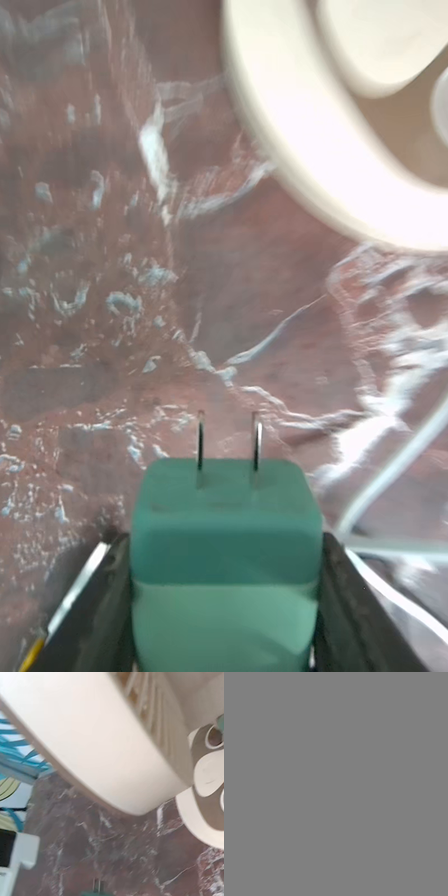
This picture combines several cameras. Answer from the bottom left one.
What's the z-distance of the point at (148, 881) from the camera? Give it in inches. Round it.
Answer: 17 inches.
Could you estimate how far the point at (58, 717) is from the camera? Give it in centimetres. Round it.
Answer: 14 centimetres.
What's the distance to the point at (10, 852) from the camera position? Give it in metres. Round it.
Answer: 0.29 metres.
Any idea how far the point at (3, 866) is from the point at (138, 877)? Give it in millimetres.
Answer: 213 millimetres.
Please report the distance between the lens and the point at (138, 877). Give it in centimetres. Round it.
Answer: 44 centimetres.
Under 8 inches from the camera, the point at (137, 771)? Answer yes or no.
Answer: Yes.
